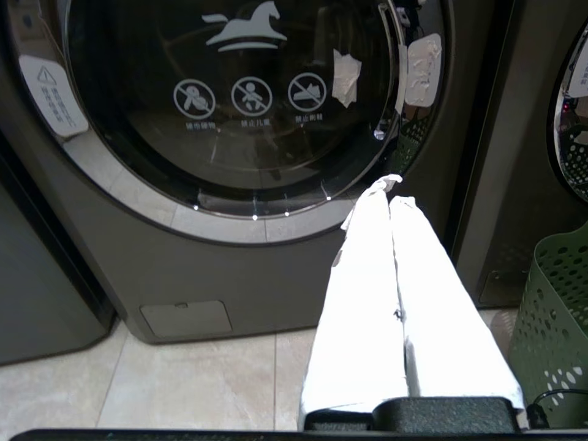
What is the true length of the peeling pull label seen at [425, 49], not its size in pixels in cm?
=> 9.6 cm
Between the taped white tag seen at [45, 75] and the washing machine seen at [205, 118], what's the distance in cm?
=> 18.2 cm
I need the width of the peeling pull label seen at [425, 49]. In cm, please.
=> 4.7 cm
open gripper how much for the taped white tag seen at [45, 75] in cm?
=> 4.8 cm
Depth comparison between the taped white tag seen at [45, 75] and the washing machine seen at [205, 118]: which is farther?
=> the washing machine
